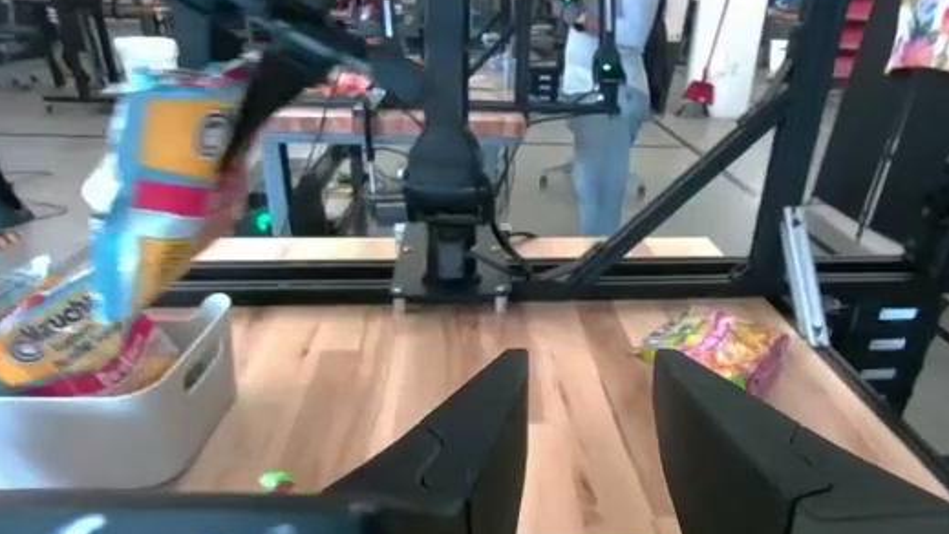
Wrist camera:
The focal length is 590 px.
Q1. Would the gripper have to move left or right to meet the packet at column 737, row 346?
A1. Right.

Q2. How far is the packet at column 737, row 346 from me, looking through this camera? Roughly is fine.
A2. 53 centimeters.

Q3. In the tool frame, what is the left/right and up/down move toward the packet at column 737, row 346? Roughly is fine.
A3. Right by 16 centimeters, down by 18 centimeters.

